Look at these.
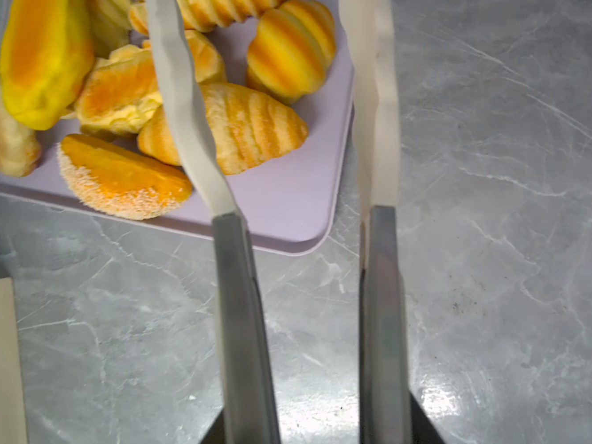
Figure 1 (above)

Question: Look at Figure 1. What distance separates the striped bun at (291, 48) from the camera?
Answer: Around 9.2in

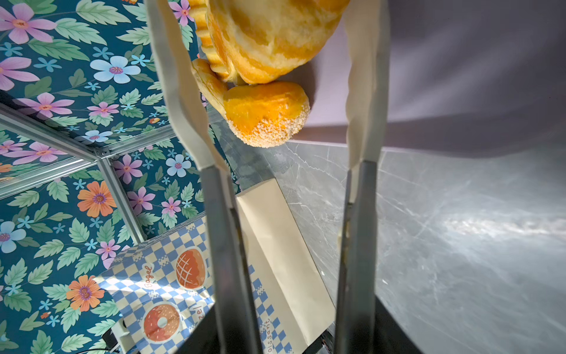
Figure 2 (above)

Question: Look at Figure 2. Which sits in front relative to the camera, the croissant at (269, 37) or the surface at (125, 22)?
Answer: The croissant at (269, 37)

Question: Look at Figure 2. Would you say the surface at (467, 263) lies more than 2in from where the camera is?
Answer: Yes

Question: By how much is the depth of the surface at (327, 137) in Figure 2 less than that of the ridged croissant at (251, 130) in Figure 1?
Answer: 2.9in

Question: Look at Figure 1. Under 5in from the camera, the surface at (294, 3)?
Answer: No

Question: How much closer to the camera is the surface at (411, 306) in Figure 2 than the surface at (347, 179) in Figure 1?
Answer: 3.5in

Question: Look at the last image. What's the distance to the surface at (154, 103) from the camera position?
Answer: Around 24.4in

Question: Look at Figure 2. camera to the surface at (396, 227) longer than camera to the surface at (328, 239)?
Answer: No

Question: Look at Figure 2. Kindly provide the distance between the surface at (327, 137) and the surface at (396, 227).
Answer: Around 3.3in

